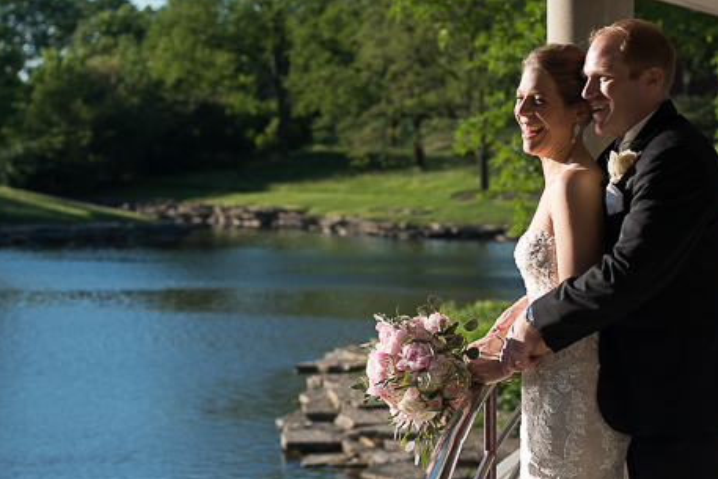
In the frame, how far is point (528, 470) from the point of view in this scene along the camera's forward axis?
3544 mm

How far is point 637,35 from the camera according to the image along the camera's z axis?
3.48 meters

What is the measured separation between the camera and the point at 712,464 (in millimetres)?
3404

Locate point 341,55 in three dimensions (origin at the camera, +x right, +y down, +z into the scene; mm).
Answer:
(-720, -7590, 61226)

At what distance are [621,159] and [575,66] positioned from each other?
250 millimetres

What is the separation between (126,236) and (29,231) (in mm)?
3034

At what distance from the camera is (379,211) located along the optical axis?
49.9m

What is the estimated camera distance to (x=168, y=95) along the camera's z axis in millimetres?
64015

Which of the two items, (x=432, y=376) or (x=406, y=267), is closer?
(x=432, y=376)

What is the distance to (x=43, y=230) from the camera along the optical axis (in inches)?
1811

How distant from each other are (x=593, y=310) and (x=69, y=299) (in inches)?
963

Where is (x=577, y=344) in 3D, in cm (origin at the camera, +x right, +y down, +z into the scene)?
(52, 25, 350)

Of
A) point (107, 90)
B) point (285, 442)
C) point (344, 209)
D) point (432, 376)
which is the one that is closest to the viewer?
point (432, 376)

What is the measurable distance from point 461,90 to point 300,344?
70.7 ft

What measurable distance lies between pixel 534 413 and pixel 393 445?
9.68 metres

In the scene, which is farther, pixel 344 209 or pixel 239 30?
pixel 239 30

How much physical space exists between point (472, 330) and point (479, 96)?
37.6 metres

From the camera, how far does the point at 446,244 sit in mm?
41819

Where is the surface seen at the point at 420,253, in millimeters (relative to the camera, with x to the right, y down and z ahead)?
(1586, 371, 38262)

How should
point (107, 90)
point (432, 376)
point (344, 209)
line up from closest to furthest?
point (432, 376), point (344, 209), point (107, 90)

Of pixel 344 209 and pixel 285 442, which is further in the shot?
pixel 344 209

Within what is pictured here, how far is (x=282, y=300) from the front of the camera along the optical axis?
26270 mm

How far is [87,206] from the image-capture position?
52.5 metres
